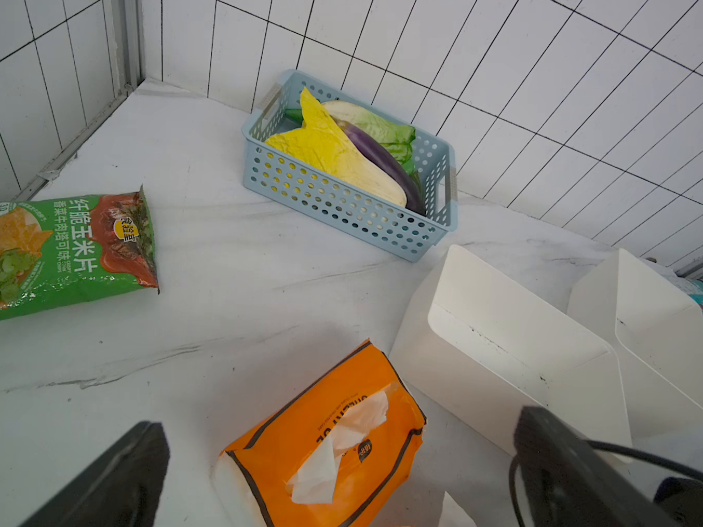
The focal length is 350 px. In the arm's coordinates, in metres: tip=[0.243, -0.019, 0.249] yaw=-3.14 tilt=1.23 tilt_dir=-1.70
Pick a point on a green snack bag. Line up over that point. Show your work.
Green snack bag: at (59, 251)
Spot straight below the gripper: (211, 522)
Offset right in the image ≈ -0.170 m
Offset up in the image ≈ 0.167 m
Image right, in the arm's axes = (cos(yaw), sin(yaw)) = (cos(-3.14), sin(-3.14)) = (-1.000, -0.002)
Image up, in the arm's axes = (-sin(yaw), cos(yaw)) = (0.002, -1.000)
Move = offset right × image right + offset up × image up = -0.170 × (-1.000, -0.002) + 0.167 × (0.002, -1.000) = (0.170, -0.167) m
New position = tip + move = (0.243, -0.019) + (0.170, -0.167) = (0.413, -0.186) m
Distance to move = √(0.170² + (-0.167)²) = 0.238 m
Lined up to begin with (within 0.02 m)? 0.238 ≥ 0.02, so no
